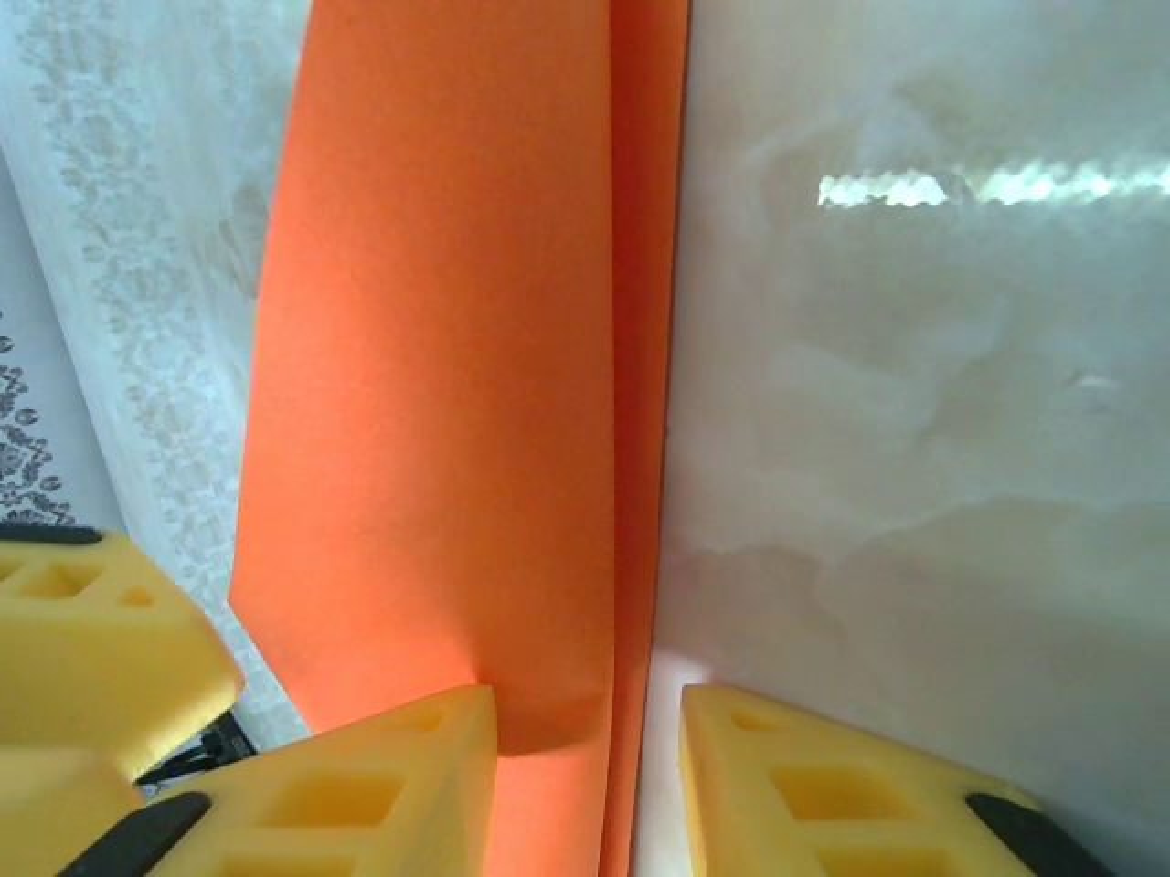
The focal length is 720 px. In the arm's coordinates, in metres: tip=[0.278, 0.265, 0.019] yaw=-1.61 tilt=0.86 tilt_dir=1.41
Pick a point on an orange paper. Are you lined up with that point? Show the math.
Orange paper: at (465, 291)
Spot straight below the gripper: (611, 704)
Gap right in the image ≈ -0.013 m
Gap up in the image ≈ 0.054 m
Image right, in the arm's axes = (cos(yaw), sin(yaw)) = (cos(-1.61), sin(-1.61)) = (-0.039, -0.999)
Image up, in the arm's axes = (-sin(yaw), cos(yaw)) = (0.999, -0.039)
Move = gap right · image right + gap up · image up = -0.013 · (-0.039, -0.999) + 0.054 · (0.999, -0.039) = (0.054, 0.011) m
Target = tip + move = (0.278, 0.265) + (0.054, 0.011) = (0.332, 0.276) m
Length of the move = √(0.054² + 0.011²) = 0.055 m
Lined up (within 0.02 m)? 0.055 ≥ 0.02, so no
